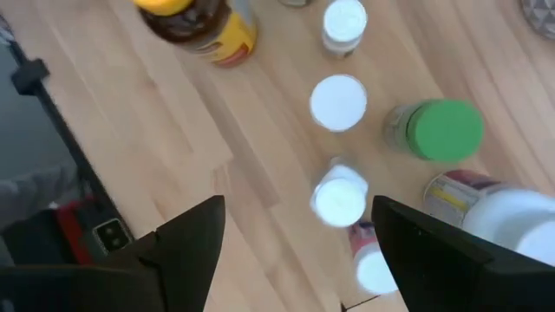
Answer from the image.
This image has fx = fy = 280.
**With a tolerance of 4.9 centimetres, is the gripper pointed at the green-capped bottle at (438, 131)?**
no

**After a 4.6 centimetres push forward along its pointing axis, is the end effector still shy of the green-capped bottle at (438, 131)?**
yes

